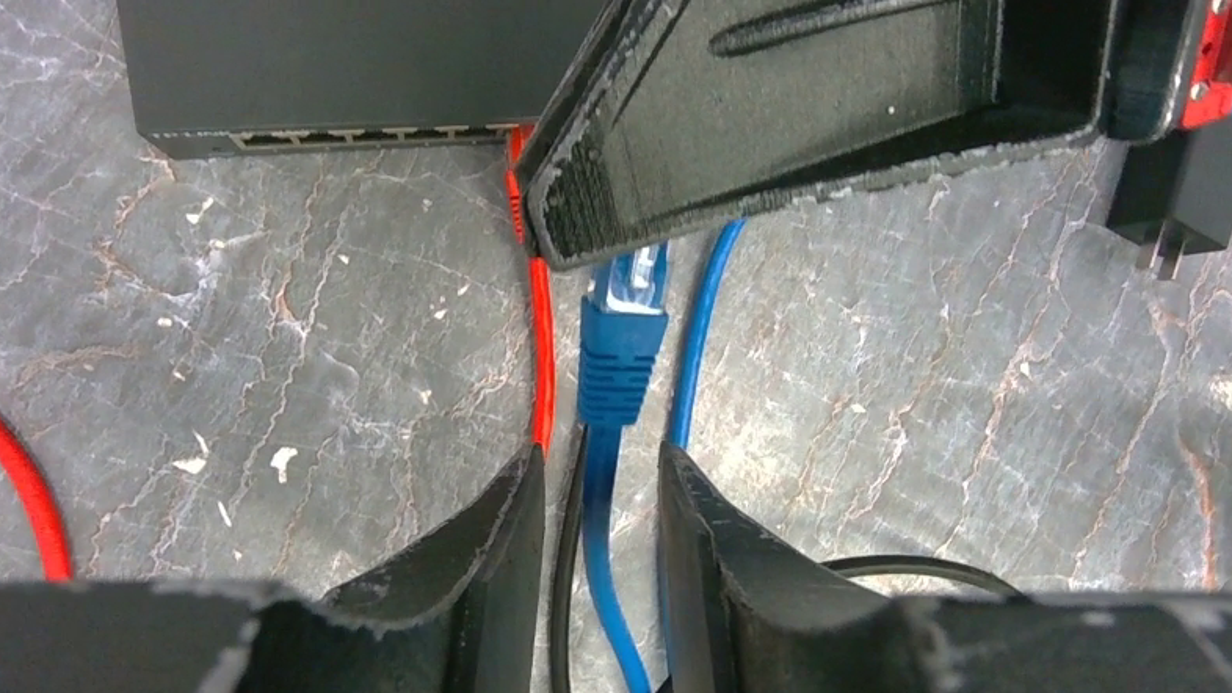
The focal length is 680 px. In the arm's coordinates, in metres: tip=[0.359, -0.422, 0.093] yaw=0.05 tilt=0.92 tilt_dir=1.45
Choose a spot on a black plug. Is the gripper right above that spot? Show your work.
Black plug: at (1184, 173)
Going straight down, the gripper lands at: (551, 438)
Gap right in the picture ≈ 0.241 m
Gap up in the picture ≈ 0.100 m
Picture right, in the arm's axes = (cos(yaw), sin(yaw)) = (cos(0.05), sin(0.05)) = (0.999, 0.050)
Picture up, in the arm's axes = (-sin(yaw), cos(yaw)) = (-0.050, 0.999)
Move = gap right × picture right + gap up × picture up = 0.241 × (0.999, 0.050) + 0.100 × (-0.050, 0.999) = (0.236, 0.112) m
Target = tip + move = (0.359, -0.422) + (0.236, 0.112) = (0.595, -0.310) m
Length of the move = √(0.236² + 0.112²) = 0.261 m
Lined up (within 0.02 m)? 0.261 ≥ 0.02, so no
